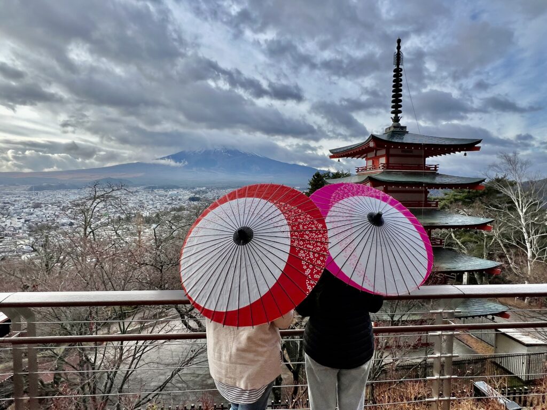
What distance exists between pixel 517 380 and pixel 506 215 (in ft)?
37.7

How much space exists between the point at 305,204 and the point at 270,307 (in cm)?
41

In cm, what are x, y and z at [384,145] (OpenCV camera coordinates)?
(353, -190, 919)

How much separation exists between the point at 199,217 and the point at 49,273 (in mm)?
9751

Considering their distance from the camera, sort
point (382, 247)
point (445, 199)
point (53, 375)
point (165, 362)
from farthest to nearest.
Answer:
point (445, 199), point (165, 362), point (53, 375), point (382, 247)

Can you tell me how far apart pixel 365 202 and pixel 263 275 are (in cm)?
63

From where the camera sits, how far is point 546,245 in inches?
592

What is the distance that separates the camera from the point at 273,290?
3.31 feet

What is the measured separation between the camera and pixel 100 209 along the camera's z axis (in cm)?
1089

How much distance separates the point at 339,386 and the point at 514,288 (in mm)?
1170

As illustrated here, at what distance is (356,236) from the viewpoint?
3.95 ft

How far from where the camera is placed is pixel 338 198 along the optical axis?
4.46 ft

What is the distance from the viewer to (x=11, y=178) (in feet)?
168

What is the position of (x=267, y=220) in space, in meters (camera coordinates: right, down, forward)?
(-0.02, 0.06, 1.08)

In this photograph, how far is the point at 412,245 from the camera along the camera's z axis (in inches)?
50.4

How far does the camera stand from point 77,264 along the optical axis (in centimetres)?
745

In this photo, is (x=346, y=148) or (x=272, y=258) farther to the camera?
(x=346, y=148)

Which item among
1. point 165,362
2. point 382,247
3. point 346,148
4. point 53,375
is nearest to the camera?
point 382,247

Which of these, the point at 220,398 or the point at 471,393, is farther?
the point at 220,398

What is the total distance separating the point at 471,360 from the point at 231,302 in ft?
35.1

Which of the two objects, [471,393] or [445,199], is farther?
[445,199]

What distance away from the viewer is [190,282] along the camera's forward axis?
108cm

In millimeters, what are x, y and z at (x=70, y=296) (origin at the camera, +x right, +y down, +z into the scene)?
(-1034, 466, 1467)
